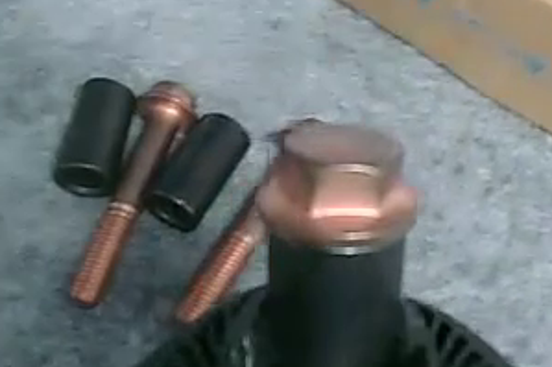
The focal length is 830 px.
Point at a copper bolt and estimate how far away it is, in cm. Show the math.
Position in the image: (167, 106)
Endpoints: (72, 294), (178, 85)
Apparent size = sqrt((178 - 72)^2 + (294 - 85)^2) = 234 px
Actual size: about 7.2 cm
Depth = focal length * actual size / apparent size = 830 * 7.2 / 234 = 25.5 cm
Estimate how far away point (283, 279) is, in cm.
10.5
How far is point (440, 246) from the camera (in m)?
0.25
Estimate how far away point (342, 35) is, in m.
0.30
